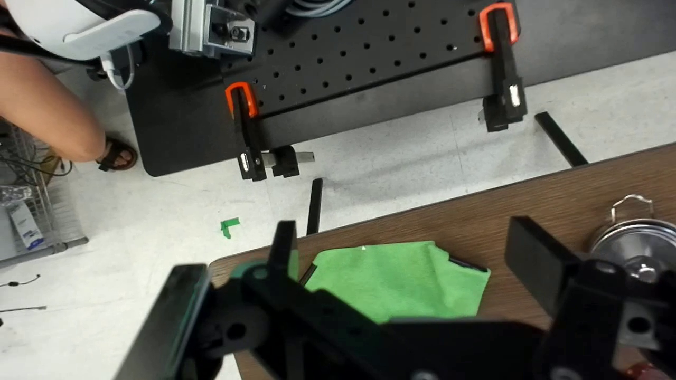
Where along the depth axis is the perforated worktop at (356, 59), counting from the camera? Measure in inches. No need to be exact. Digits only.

15

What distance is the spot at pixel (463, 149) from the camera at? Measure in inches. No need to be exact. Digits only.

42

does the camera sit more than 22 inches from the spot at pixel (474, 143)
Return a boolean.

True

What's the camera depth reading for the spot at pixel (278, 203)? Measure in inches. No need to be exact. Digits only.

50

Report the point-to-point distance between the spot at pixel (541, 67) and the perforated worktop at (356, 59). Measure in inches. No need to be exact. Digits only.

7

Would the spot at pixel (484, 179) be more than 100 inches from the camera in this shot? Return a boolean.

False

